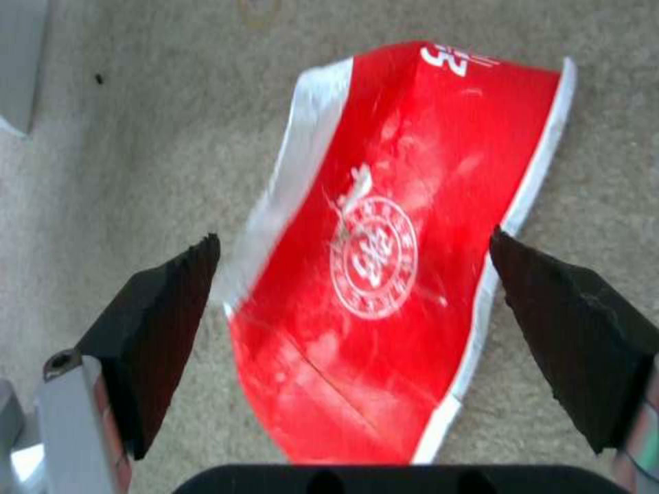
So how far away from us is the spot at pixel (397, 147) in this picture, in meters? Return JSON.
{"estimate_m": 0.162}
If I'm looking through this camera, how far away is the spot at pixel (274, 121), in meters? Return JSON.
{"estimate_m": 0.218}
Does the crushed paper cup at (399, 254) lie farther from the camera than the spot at pixel (264, 40)? Return JSON.
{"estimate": false}
distance from camera to the spot at pixel (621, 29), in meters? Return JSON.
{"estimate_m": 0.131}
